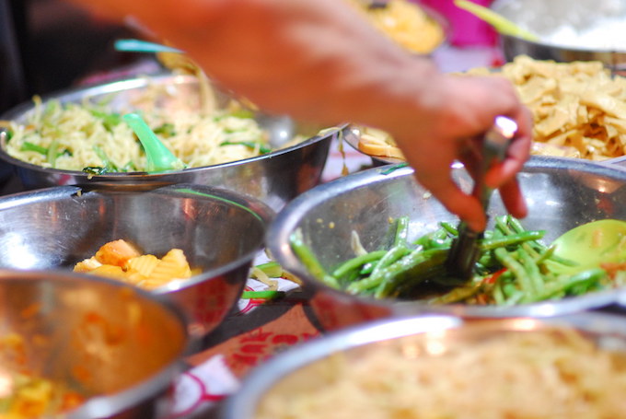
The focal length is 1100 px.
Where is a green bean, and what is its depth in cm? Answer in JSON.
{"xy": [411, 270], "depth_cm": 94.3}
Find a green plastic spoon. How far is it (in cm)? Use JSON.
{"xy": [153, 146], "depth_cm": 118.7}
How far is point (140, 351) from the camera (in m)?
0.81
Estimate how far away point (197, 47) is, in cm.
74.5
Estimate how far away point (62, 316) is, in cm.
85.2
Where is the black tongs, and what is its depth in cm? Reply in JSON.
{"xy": [481, 192], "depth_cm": 85.4}
